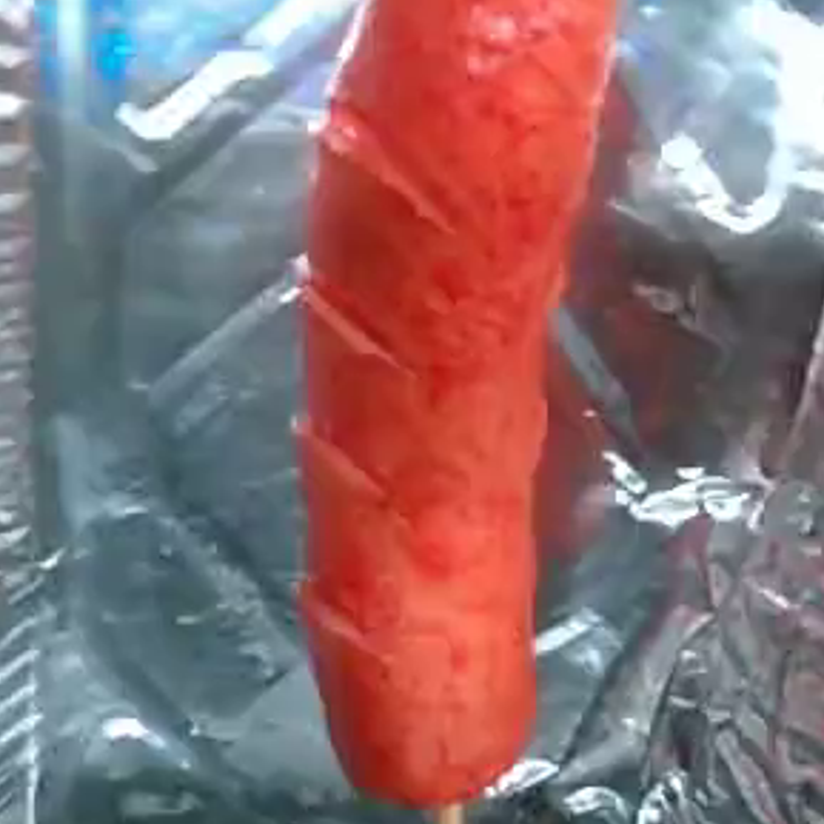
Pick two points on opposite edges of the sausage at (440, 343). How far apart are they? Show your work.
True size ≈ 2.5 cm
Edge pixels: (306, 328), (542, 356)
Apparent size = sqrt((542 - 306)^2 + (356 - 328)^2) = 238 px
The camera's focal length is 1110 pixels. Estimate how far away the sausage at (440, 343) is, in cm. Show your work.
Distance from the camera = focal length * true size / apparent size = 1110 * 2.5 / 238 = 11.7 cm
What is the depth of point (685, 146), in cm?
14.9
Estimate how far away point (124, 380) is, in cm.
16.5
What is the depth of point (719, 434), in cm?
16.4
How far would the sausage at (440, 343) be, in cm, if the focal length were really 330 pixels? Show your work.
Distance from the camera = focal length * true size / apparent size = 330 * 2.5 / 238 = 3.5 cm
